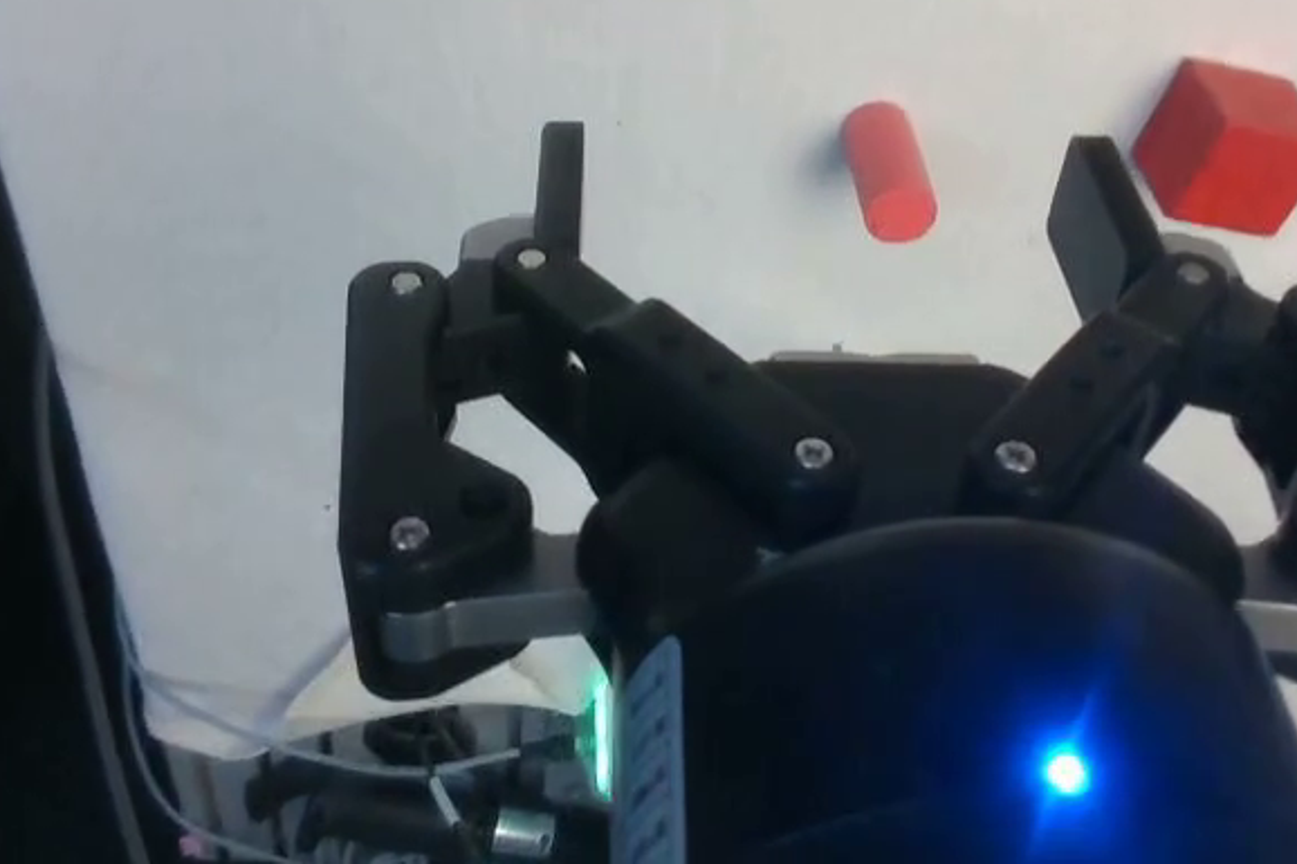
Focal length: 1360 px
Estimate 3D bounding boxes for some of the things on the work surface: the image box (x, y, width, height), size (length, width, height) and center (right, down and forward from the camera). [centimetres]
red cylinder: [841, 101, 97, 141]; [3.0, 2.5, 6.1]; [9.7, -10.9, 55.1] cm

